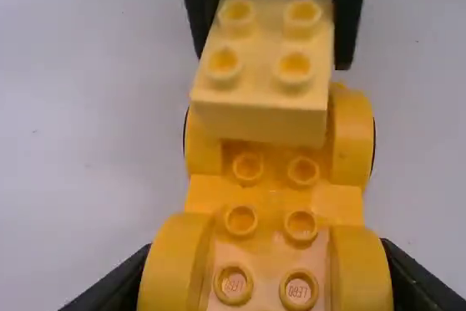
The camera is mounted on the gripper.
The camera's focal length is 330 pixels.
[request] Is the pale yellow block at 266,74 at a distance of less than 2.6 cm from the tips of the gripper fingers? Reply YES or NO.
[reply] NO
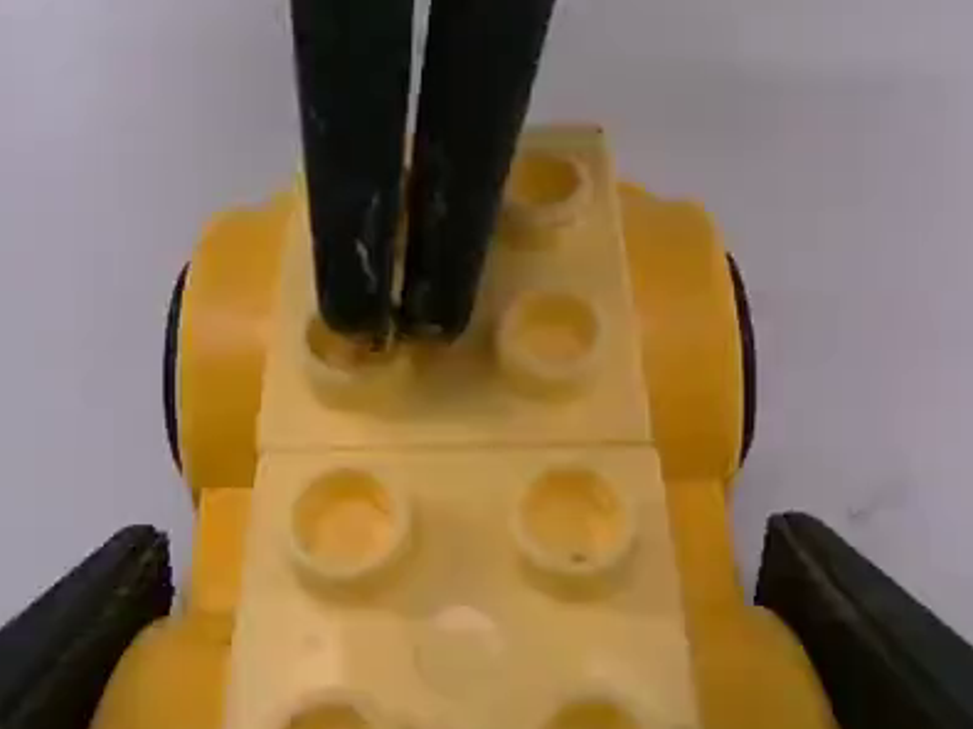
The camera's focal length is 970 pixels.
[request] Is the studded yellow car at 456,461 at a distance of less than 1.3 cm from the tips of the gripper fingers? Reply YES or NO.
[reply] NO
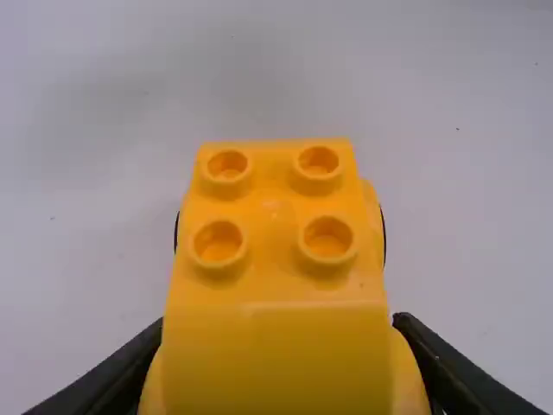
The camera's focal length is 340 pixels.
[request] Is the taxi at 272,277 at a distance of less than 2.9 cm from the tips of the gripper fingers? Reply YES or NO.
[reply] NO
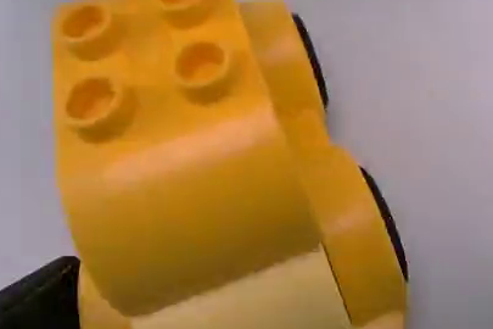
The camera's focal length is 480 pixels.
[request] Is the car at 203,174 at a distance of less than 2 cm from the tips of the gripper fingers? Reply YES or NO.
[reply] NO
